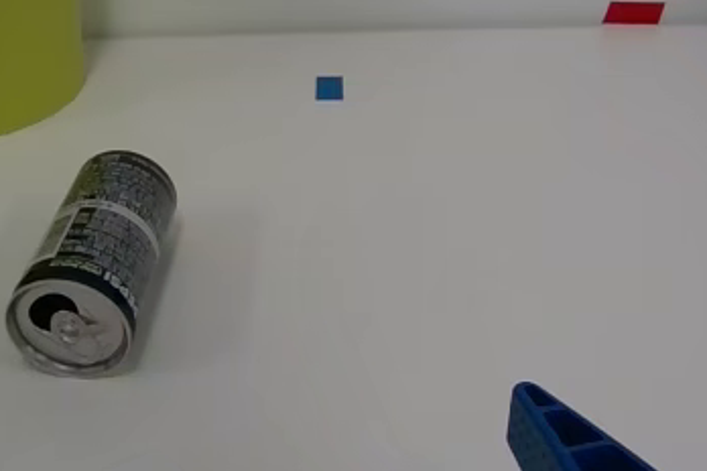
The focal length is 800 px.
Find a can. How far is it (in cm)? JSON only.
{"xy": [82, 297], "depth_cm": 31.8}
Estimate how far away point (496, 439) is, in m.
0.303
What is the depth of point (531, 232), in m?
0.413
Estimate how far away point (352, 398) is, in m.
0.324
